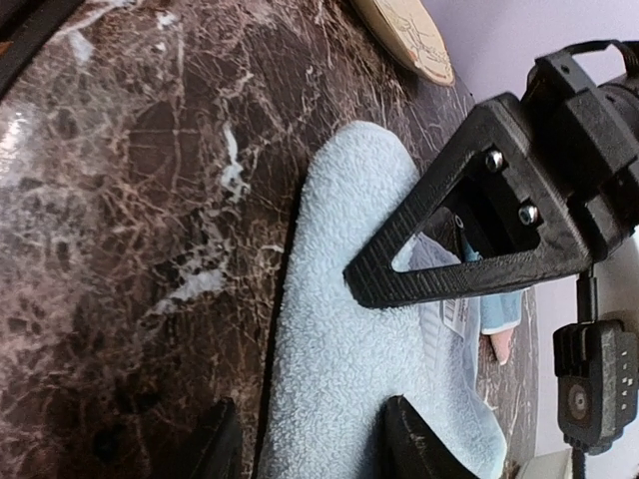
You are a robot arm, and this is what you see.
> what is distance of the towel at pixel (339, 329) to the camera
Measure in inches.
4.2 inches
> I want to know how far the spot at (543, 244) is from the camera. Measure in inches.
3.5 inches
> Give an estimate of the distance between the towel at pixel (339, 329) and the spot at (543, 244). Measure in inches.
2.8 inches
> What's the depth of the spot at (199, 397) in this frame? Measure in inches.
3.7 inches
